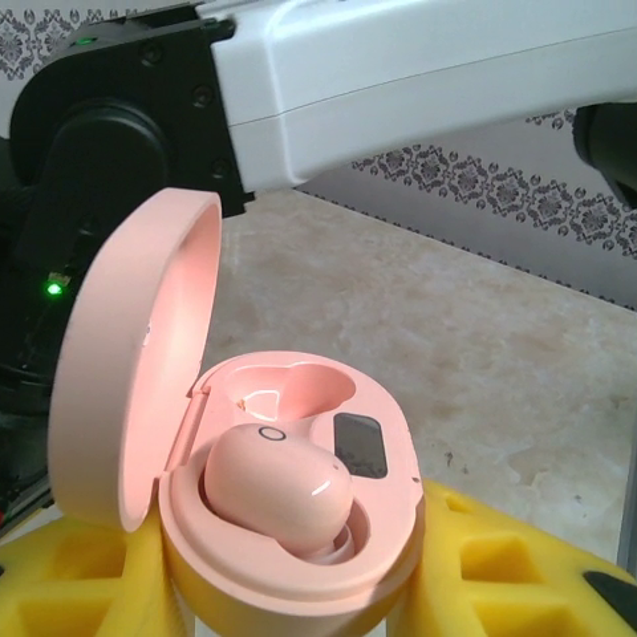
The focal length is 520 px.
Swinging the camera right or left: which one points it more away from the pink charging case at <153, 272>? Answer: right
If the photo is cropped starting at the upper edge, would the lid be removed before the seated earbud at <276, 485>? Answer: yes
With the origin at the lid and x increasing to the right in the image, is the seated earbud at <276, 485>'s x coordinate positive or negative? Answer: positive
Would pushing the seated earbud at <276, 485> to the left, as seen from the camera, move it toward the lid? Answer: yes
Suppose a robot drags the pink charging case at <153, 272> a little to the right. Relative to the image, is that away from the centre or toward the centre? Answer: toward the centre
